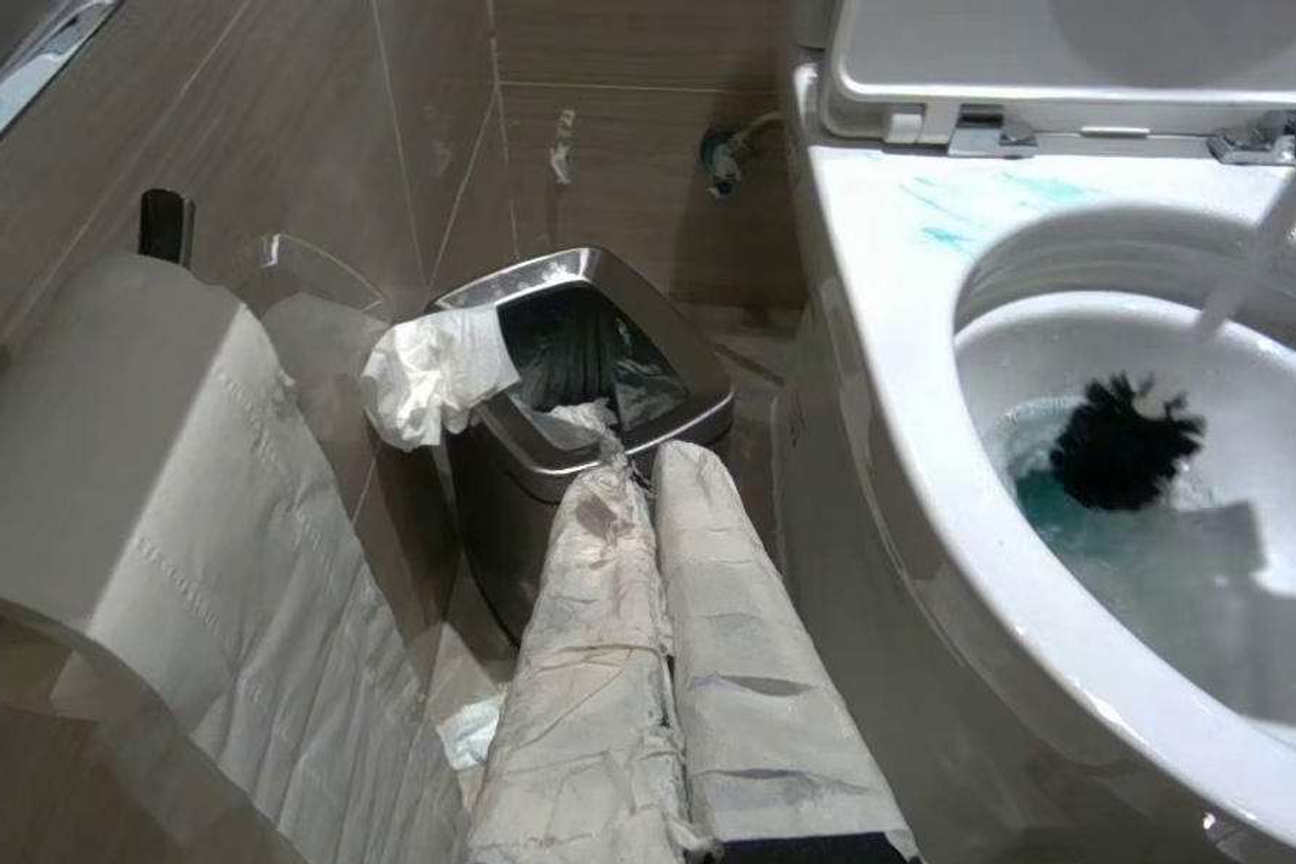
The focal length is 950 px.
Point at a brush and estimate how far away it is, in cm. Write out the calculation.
Location: (1129, 437)
Endpoints: (1092, 508), (1156, 393)
Size in pixels = √((1156 − 1092)² + (508 − 393)²) = 132 px
Actual size ≈ 8.9 cm
Depth = focal length × actual size ÷ size in pixels = 950 × 8.9 ÷ 132 = 64.1 cm
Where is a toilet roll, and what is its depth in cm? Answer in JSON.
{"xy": [129, 517], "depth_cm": 21.7}
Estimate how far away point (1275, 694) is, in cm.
53.3
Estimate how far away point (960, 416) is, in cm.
49.4
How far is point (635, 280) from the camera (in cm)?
76.5
